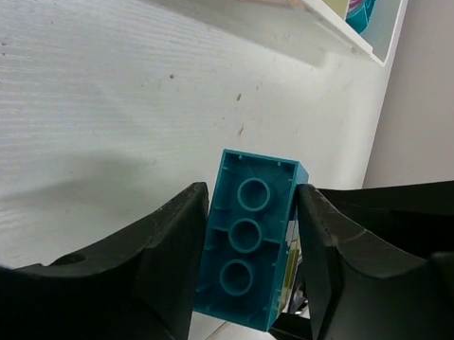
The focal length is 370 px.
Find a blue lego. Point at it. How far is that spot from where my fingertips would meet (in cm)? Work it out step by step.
Where the fingertips would meet: pixel (257, 190), depth ≈ 14.9 cm
Blue lego: pixel (252, 229), depth ≈ 14.1 cm
Forward = object depth − fingertip depth = 14.1 − 14.9 = -0.8 cm
Right of the fingertips ≈ -0.2 cm
Down from the fingertips ≈ 1.4 cm
Distance = √(forward² + right² + down²) = √((-0.8)² + (-0.2)² + 1.4²) = 1.6 cm
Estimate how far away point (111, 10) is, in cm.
15.1
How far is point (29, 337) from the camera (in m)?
0.044
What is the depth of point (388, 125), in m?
0.798
